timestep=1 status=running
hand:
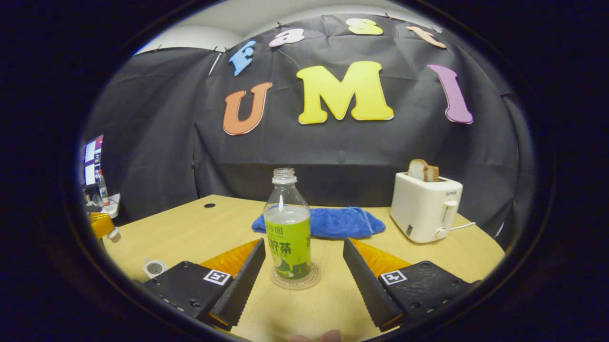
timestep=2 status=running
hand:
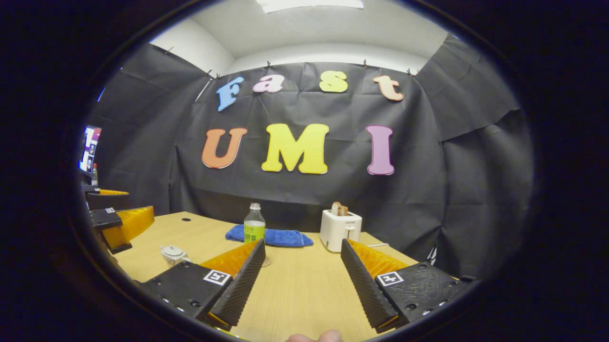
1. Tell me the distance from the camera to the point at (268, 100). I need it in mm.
About 921 millimeters.
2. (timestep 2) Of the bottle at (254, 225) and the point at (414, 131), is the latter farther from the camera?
Yes.
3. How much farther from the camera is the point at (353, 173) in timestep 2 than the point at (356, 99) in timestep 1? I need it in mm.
273 millimeters.
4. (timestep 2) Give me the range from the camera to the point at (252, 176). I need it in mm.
About 823 millimeters.
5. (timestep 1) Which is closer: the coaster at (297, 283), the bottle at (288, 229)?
The bottle.
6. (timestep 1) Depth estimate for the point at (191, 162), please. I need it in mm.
About 831 millimeters.
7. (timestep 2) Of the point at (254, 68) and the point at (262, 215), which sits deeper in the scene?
The point at (254, 68).
